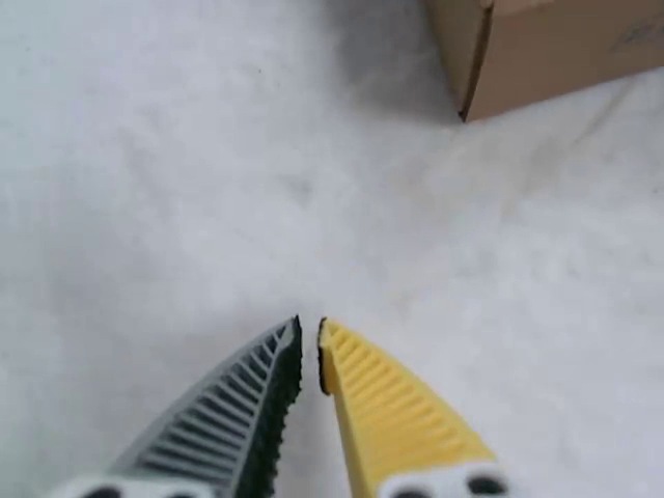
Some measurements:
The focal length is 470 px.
Tell me the distance from the viewpoint to the surface at (648, 159). Give it in centimeters.
14.0

Which is further off, the surface at (62, 68) or the surface at (570, 270)?
surface at (62, 68)

Estimate the camera's range to the surface at (313, 43). Give it in centimeters.
15.7

The surface at (62, 68) is how far from the surface at (570, 270) in centimeters?
18.3

Compute the norm of the vector from the surface at (257, 305) to the surface at (648, 159). Give it in centimeters.
12.7

Where along the depth axis is the surface at (344, 307), counting from the camera in centimeters?
14.7

Checking: how far is the surface at (46, 93) from my camera right now in centimeters?
16.7

Does the surface at (257, 305) sit beyond the 23 centimeters mark from the camera? (Y/N)
N

